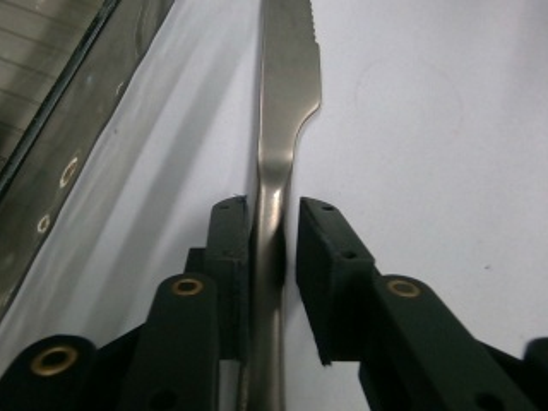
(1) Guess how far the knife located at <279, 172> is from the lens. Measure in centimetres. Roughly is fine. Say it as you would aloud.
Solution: eleven centimetres
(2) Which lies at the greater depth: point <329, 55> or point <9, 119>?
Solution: point <329, 55>
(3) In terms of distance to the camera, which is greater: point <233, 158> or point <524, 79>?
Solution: point <524, 79>
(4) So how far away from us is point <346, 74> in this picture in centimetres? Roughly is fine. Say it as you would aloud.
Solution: thirteen centimetres
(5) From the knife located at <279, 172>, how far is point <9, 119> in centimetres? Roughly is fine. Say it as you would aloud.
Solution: nine centimetres
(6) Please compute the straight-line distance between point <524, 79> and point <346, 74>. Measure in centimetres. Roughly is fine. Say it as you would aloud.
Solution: seven centimetres
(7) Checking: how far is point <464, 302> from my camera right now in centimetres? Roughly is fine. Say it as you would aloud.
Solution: twelve centimetres
